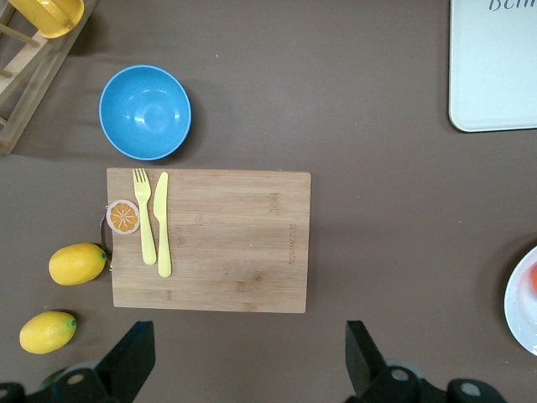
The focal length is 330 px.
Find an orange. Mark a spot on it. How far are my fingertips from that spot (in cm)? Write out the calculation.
Where the fingertips would meet: pixel (250, 328), depth ≈ 16.4 cm
Orange: pixel (122, 213), depth ≈ 52.7 cm
Ahead = object depth - fingertip depth = 52.7 - 16.4 = 36.3 cm
Right of the fingertips ≈ -23.2 cm
Down from the fingertips ≈ -4.8 cm
Total distance = √(ahead² + right² + down²) = √(36.3² + (-23.2)² + (-4.8)²) = 43.3 cm
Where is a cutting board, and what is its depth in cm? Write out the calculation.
Location: (239, 222)
Edges: (112, 236), (308, 243)
Span in pixels = √((308 - 112)² + (243 - 236)²) = 196 px
Real span ≈ 32.3 cm
Distance = focal length · real span / span in pixels = 330 · 32.3 / 196 = 54.4 cm
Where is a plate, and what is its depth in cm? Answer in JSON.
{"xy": [521, 297], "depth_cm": 53.8}
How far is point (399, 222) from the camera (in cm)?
53.6
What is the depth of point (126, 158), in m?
0.530
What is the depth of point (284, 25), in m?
0.498
